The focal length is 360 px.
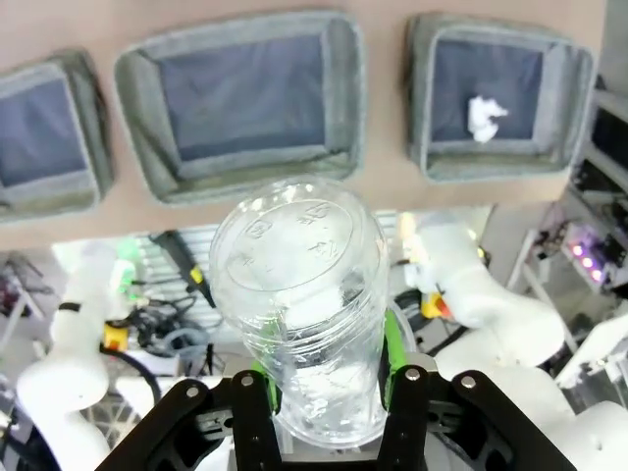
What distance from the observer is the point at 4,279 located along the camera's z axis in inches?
64.94

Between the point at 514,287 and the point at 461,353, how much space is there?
6.391ft

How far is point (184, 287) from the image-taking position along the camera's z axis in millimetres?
839

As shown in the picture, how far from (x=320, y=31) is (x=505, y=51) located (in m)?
0.28

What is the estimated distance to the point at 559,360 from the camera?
1610 millimetres

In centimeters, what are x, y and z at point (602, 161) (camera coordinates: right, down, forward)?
(133.4, -37.9, 122.5)

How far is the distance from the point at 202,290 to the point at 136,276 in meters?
0.17

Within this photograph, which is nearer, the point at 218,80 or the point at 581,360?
the point at 218,80

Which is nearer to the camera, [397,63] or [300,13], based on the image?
[300,13]

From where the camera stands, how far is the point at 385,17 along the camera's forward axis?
1.302 ft

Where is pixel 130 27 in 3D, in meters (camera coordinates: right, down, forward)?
(-0.234, -0.279, 0.363)

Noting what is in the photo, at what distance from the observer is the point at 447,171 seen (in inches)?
19.01

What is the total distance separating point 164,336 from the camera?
3.049 ft

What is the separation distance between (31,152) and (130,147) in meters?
0.24

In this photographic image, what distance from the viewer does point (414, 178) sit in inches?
22.05

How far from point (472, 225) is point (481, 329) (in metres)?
0.31

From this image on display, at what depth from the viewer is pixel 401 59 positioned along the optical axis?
1.430ft

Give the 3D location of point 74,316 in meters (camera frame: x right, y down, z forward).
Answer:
(-0.468, 0.143, 0.591)

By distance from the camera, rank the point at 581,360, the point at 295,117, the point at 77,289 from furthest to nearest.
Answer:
1. the point at 581,360
2. the point at 77,289
3. the point at 295,117

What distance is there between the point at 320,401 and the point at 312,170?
0.39 m

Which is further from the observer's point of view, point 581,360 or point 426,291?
point 581,360

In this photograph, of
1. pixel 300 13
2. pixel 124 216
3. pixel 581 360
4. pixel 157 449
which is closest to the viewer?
pixel 157 449

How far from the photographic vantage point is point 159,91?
416mm
